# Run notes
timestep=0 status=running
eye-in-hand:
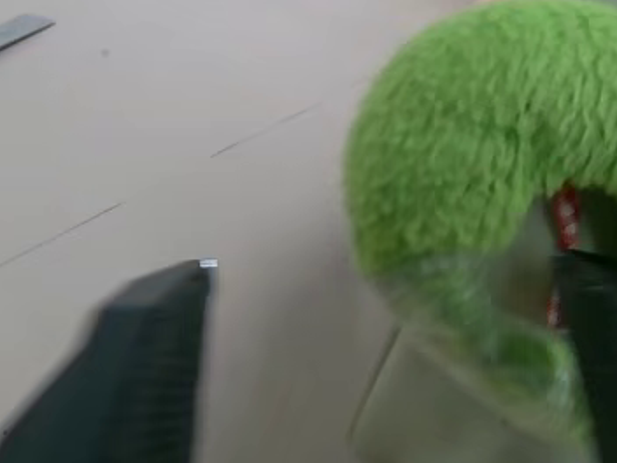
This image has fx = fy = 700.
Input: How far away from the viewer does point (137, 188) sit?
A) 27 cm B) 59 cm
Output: A
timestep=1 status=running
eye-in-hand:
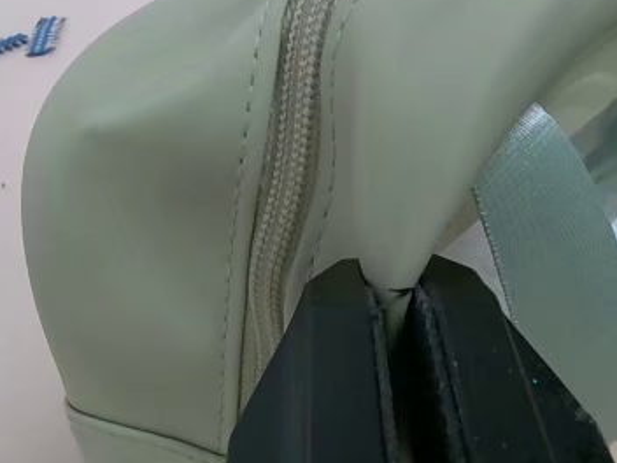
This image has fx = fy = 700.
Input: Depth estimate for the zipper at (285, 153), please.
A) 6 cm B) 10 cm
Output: B
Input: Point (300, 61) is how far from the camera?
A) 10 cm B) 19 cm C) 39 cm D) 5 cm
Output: A
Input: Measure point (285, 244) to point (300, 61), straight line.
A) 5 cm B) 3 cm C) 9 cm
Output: B
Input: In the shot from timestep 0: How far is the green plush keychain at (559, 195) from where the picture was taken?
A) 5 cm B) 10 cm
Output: B
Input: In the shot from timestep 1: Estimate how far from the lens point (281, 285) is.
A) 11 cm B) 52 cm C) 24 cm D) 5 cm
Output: A
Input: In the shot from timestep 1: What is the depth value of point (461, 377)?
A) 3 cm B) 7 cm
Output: B
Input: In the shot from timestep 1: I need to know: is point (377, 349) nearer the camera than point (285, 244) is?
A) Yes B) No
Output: A
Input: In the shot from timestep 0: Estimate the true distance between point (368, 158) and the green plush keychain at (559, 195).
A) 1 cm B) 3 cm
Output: B
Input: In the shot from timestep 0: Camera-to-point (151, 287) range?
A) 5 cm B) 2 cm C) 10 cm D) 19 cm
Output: C
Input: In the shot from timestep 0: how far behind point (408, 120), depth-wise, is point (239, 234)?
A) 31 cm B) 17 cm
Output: B
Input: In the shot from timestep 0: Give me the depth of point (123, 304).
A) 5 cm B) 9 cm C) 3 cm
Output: B
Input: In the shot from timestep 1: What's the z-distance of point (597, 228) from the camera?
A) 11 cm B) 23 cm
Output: A
